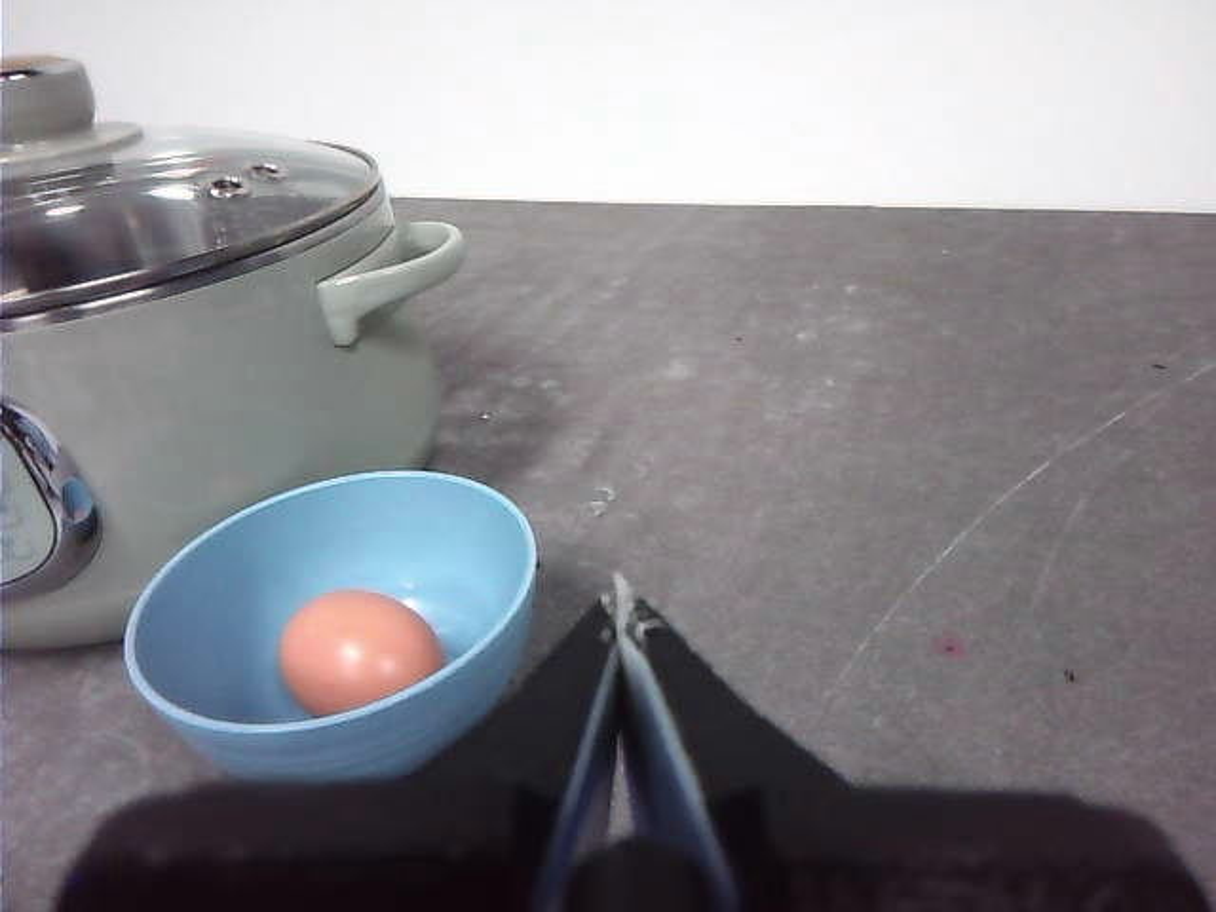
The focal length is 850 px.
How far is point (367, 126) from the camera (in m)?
0.88
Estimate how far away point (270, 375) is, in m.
0.30
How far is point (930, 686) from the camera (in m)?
0.29
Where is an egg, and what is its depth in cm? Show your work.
Location: (352, 646)
Opposite edges: (283, 678), (419, 615)
Apparent size = √((419 - 283)² + (678 - 615)²) = 150 px
Actual size ≈ 4.6 cm
Depth = focal length · actual size / apparent size = 850 · 4.6 / 150 = 26.1 cm
